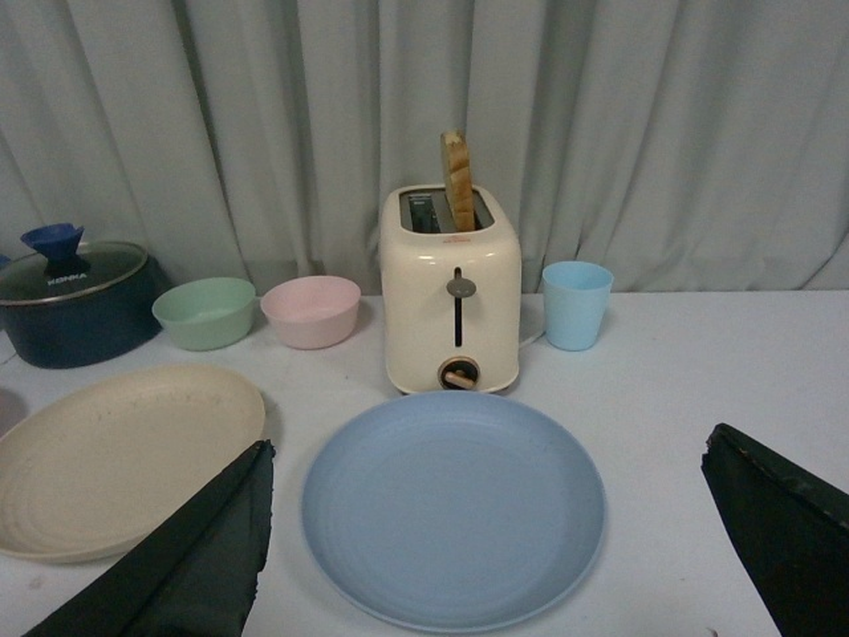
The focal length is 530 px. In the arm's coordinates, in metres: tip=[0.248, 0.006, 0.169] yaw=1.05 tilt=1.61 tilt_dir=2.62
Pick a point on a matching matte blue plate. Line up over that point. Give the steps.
Matching matte blue plate: at (451, 507)
Going straight down, the gripper lands: below the picture
Error right in the picture ≈ 0.005 m
Error up in the picture ≈ 0.218 m
Picture right, in the arm's axes = (cos(yaw), sin(yaw)) = (cos(1.05), sin(1.05)) = (0.498, 0.867)
Picture up, in the arm's axes = (-sin(yaw), cos(yaw)) = (-0.867, 0.498)
Move = error right × picture right + error up × picture up = 0.005 × (0.498, 0.867) + 0.218 × (-0.867, 0.498) = (-0.187, 0.113) m
New position = tip + move = (0.248, 0.006) + (-0.187, 0.113) = (0.061, 0.119) m
Distance to move = √((-0.187)² + 0.113²) = 0.218 m
Lined up already (within 0.02 m)? 0.218 ≥ 0.02, so no
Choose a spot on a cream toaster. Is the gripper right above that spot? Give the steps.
Cream toaster: at (451, 299)
Going straight down, the gripper lands: below the picture
Error right in the picture ≈ 0.011 m
Error up in the picture ≈ 0.344 m
Picture right, in the arm's axes = (cos(yaw), sin(yaw)) = (cos(1.05), sin(1.05)) = (0.498, 0.867)
Picture up, in the arm's axes = (-sin(yaw), cos(yaw)) = (-0.867, 0.498)
Move = error right × picture right + error up × picture up = 0.011 × (0.498, 0.867) + 0.344 × (-0.867, 0.498) = (-0.293, 0.181) m
New position = tip + move = (0.248, 0.006) + (-0.293, 0.181) = (-0.045, 0.187) m
Distance to move = √((-0.293)² + 0.181²) = 0.344 m
Lined up (within 0.02 m)? 0.344 ≥ 0.02, so no
